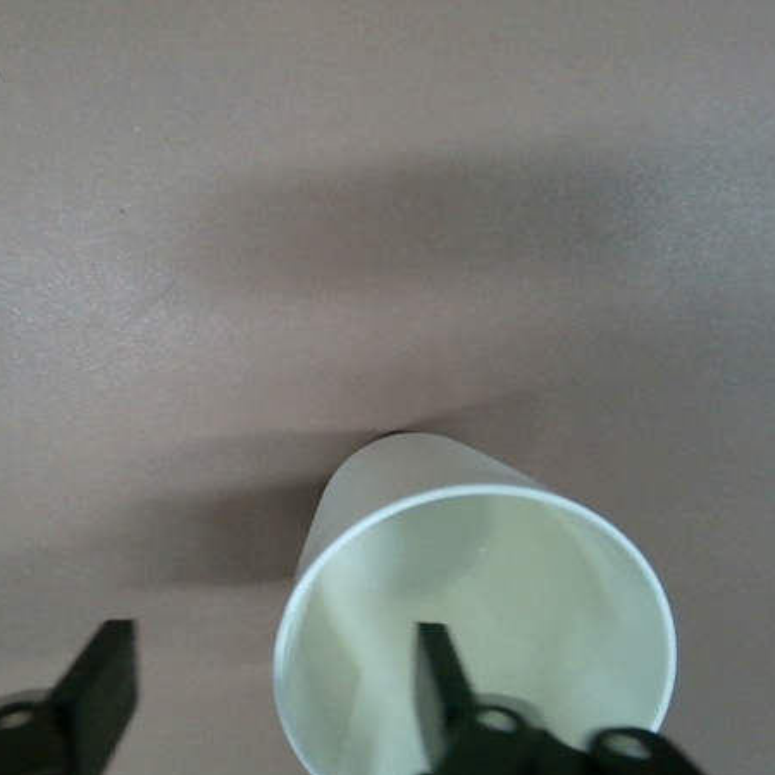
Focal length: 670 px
* **fingertips → the cup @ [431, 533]:** 2.7 inches.
